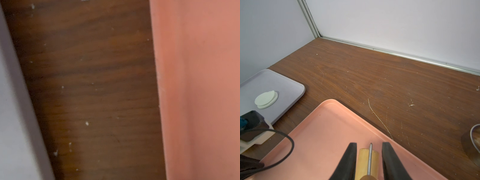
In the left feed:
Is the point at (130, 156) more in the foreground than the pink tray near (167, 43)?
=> No.
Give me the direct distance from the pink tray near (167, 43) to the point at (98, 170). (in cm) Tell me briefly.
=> ~7.8 cm
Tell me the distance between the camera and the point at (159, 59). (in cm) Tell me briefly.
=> The camera is 8.5 cm from the point at (159, 59).
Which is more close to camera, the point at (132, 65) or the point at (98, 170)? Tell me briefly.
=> The point at (132, 65), I think.
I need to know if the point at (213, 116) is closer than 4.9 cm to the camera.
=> No.
